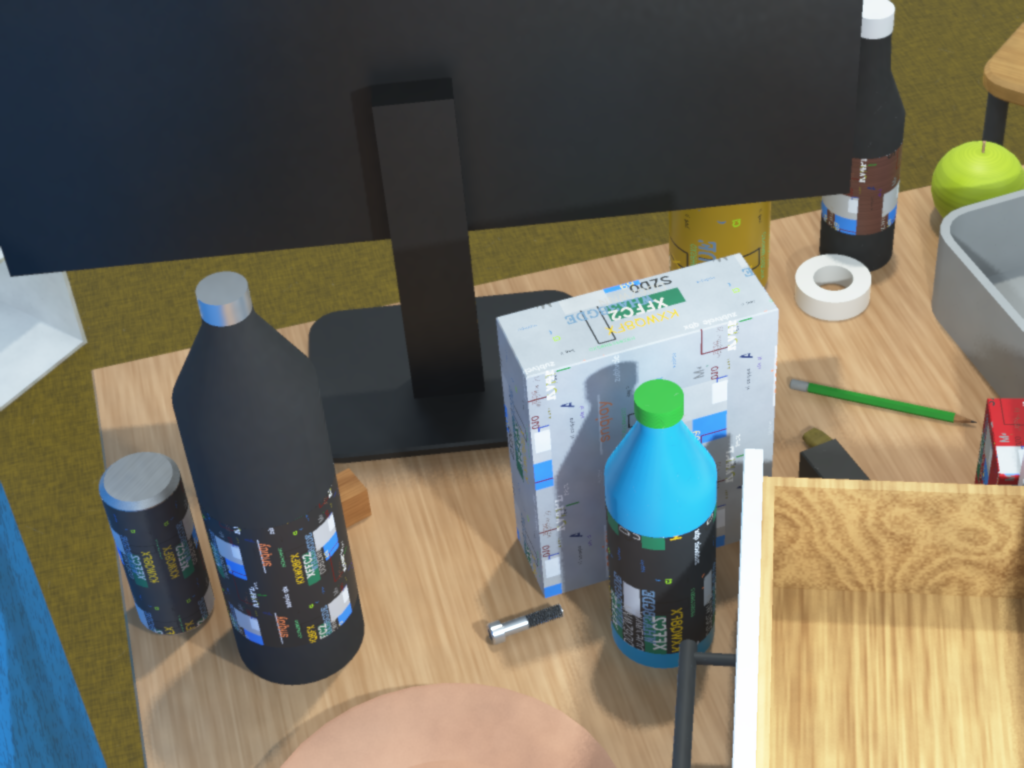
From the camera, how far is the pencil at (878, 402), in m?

Roughly 1.38 m from the viewpoint.

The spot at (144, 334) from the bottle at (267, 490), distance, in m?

Around 1.77 m, point to point.

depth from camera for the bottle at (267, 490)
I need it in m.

Close to 1.10 m.

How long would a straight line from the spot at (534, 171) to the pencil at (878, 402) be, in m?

Around 0.32 m, point to point.

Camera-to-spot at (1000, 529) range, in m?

The depth is 1.18 m.

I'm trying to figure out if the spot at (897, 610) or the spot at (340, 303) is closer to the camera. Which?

The spot at (897, 610) is the nearer one.

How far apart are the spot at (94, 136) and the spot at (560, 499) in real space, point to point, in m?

Best guess: 0.41 m.

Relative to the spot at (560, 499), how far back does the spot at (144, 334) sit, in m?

The gap is 1.61 m.

